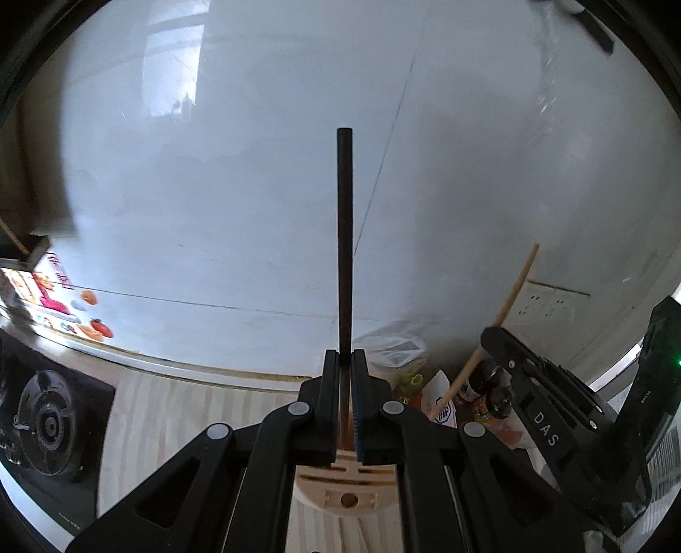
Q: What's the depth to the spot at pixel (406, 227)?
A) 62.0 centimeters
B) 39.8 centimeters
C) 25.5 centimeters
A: C) 25.5 centimeters
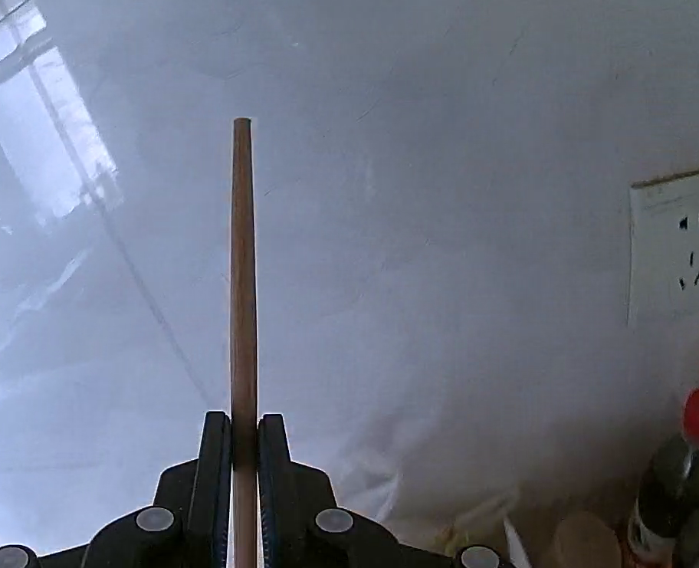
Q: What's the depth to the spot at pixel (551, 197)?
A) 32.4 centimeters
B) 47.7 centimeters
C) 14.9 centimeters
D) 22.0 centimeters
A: D) 22.0 centimeters
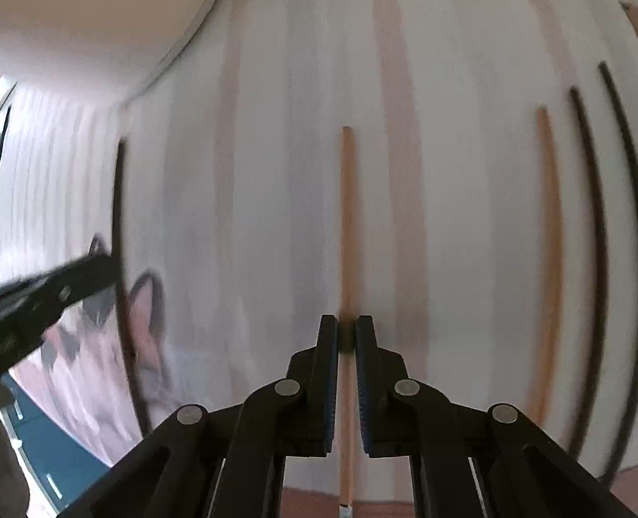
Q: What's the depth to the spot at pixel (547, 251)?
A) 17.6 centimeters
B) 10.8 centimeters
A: B) 10.8 centimeters
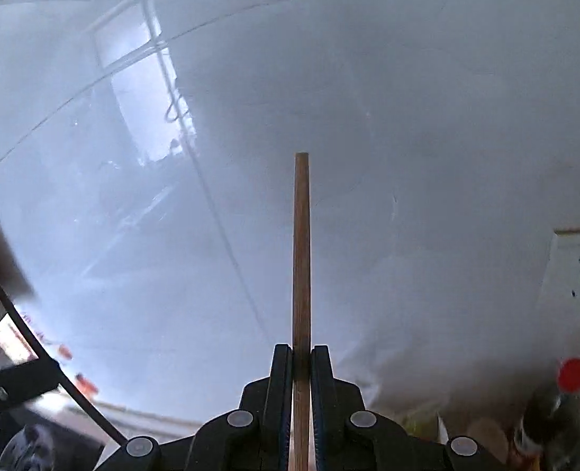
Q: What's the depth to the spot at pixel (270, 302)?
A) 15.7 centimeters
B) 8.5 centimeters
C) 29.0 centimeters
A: C) 29.0 centimeters
